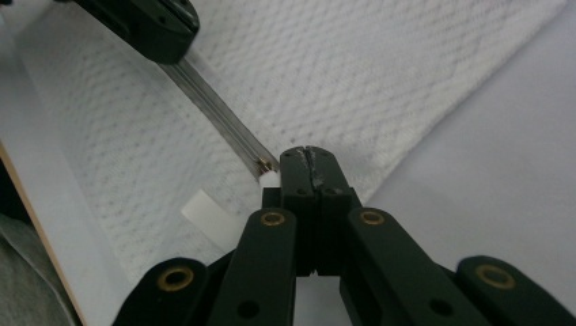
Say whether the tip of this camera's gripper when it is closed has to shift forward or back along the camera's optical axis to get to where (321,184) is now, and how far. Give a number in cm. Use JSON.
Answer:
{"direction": "back", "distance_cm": 3.4}

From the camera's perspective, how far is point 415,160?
115 millimetres

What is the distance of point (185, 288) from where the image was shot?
0.053 metres

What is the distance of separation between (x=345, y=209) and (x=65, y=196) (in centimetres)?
16.1

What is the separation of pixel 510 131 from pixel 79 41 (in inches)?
9.80

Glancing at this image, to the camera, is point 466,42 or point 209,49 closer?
point 466,42

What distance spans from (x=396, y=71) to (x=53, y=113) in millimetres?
204

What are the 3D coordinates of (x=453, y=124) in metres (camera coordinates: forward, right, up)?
(0.116, 0.065, 0.015)

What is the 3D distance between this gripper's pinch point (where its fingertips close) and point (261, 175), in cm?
2.5

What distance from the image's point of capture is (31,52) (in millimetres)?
212

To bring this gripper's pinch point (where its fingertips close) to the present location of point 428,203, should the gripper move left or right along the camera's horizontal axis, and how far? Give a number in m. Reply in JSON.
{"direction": "right", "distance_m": 0.043}

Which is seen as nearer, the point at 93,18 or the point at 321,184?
the point at 321,184

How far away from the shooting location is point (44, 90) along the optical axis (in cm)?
19.5

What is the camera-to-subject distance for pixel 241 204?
0.127 metres

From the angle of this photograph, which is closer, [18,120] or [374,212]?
[374,212]

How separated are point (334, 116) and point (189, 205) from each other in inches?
2.97

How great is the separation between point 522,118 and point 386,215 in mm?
80

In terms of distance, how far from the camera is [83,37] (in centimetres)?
19.6

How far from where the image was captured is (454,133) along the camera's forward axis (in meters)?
0.114

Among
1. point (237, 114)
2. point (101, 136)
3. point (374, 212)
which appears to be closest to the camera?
point (374, 212)

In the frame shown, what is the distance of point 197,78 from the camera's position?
0.158 m

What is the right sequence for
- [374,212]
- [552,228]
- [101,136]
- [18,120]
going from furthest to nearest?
[18,120] → [101,136] → [552,228] → [374,212]

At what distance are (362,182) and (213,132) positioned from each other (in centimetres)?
7.4

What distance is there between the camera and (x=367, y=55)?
0.136 metres

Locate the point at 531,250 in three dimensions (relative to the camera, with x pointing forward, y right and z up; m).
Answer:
(0.095, 0.080, -0.029)

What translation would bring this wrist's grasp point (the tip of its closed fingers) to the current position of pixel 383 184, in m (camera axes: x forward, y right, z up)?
(0.003, 0.029, -0.002)

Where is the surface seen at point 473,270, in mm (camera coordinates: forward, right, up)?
(55, 35, -20)
